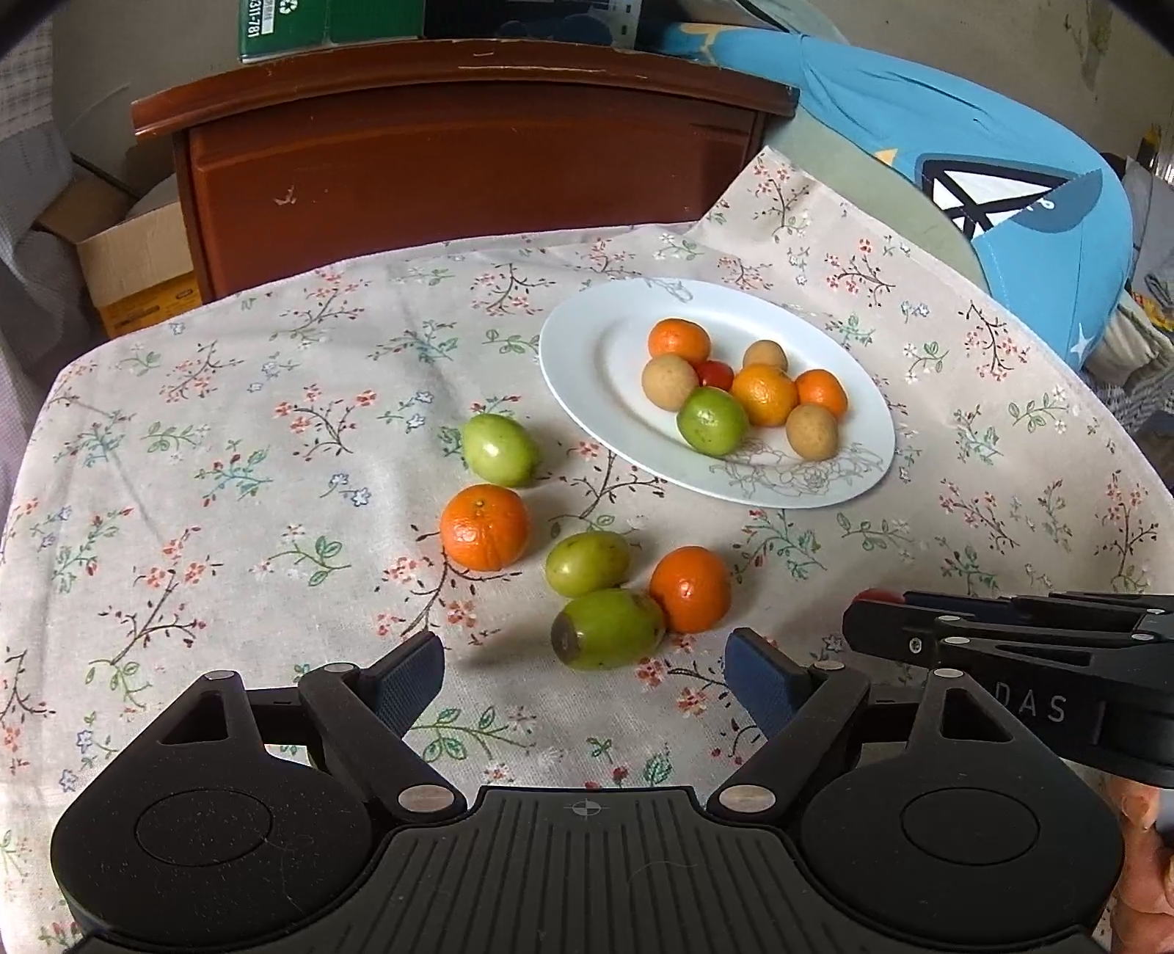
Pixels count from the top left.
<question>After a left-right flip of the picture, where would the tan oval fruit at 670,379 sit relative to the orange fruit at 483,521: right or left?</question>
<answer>left</answer>
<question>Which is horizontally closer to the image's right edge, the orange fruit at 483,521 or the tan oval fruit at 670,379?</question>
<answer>the tan oval fruit</answer>
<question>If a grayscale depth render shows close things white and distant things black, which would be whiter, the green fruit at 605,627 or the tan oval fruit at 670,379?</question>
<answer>the green fruit</answer>
